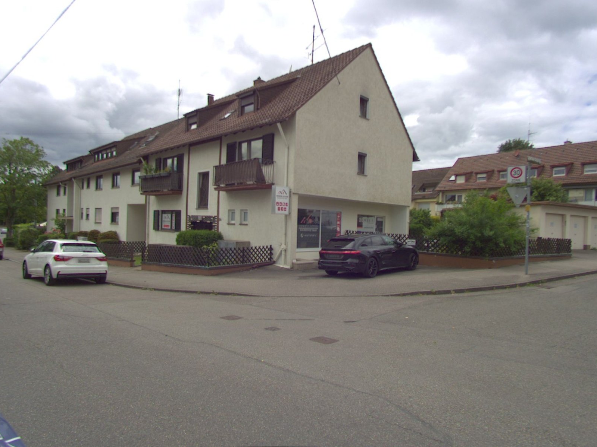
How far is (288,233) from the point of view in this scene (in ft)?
49.9

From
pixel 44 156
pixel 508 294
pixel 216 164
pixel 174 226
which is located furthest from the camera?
pixel 44 156

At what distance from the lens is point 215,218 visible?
61.5ft

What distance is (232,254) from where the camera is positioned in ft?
49.1

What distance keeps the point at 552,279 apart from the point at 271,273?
893 cm

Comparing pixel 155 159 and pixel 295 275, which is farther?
pixel 155 159

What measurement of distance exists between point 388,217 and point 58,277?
57.5ft

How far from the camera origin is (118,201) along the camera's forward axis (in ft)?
90.6

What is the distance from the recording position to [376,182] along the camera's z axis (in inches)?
775

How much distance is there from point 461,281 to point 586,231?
63.2 feet

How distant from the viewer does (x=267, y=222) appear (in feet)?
52.8

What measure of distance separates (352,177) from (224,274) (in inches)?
339

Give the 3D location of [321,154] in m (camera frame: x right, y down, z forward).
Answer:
(0.96, -2.91, 16.26)

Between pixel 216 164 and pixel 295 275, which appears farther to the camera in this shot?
pixel 216 164

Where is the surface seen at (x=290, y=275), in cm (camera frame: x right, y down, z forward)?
(-25, 160, 1175)

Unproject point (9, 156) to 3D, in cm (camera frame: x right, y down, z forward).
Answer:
(-3304, -749, 4082)

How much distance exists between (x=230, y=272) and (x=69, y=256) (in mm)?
4974

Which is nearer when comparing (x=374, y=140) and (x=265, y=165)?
(x=265, y=165)

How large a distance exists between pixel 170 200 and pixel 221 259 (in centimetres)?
990

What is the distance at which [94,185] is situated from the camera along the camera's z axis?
31.4m

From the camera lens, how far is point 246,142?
18449 millimetres

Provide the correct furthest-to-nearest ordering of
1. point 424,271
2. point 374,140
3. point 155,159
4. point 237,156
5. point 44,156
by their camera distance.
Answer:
point 44,156 → point 155,159 → point 374,140 → point 237,156 → point 424,271

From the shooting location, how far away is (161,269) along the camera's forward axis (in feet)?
43.9
